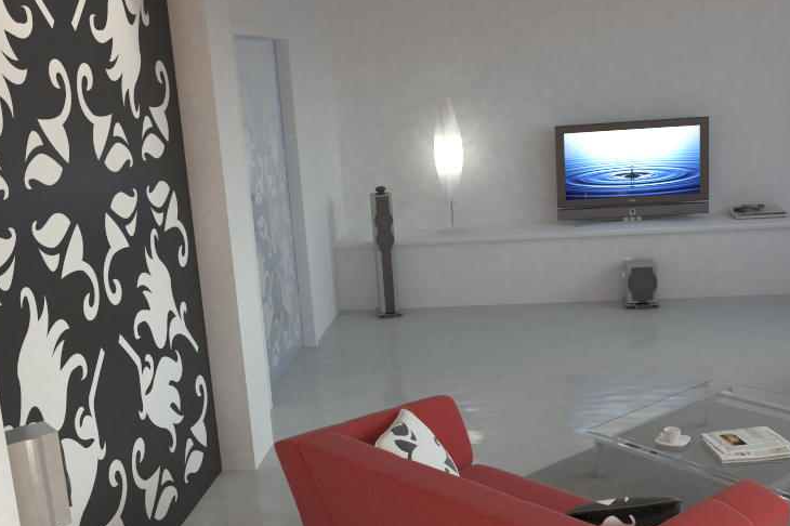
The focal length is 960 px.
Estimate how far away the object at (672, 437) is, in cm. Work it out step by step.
Opposite edges: (655, 438), (690, 438)
Actual size ≈ 17.3 cm
Size in the image = 690 - 655 = 35 px
Depth = focal length * actual size / size in the image = 960 * 17.3 / 35 = 474.5 cm
